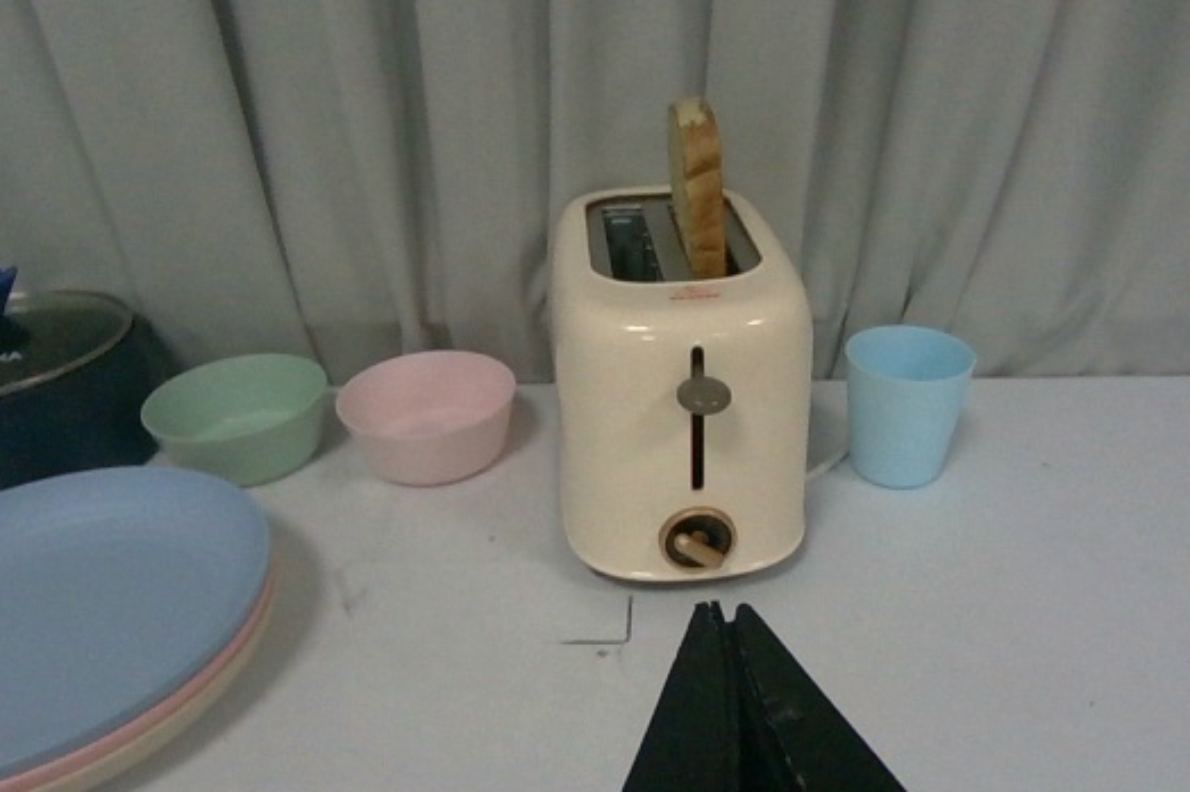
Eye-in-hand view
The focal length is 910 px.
> If the blue plate at pixel (60, 602) were pushed a little toward the left edge of the frame, would it get farther from the centre?
yes
> Does a leftward nudge carry the blue plate at pixel (60, 602) away from the centre or toward the centre of the image?
away from the centre
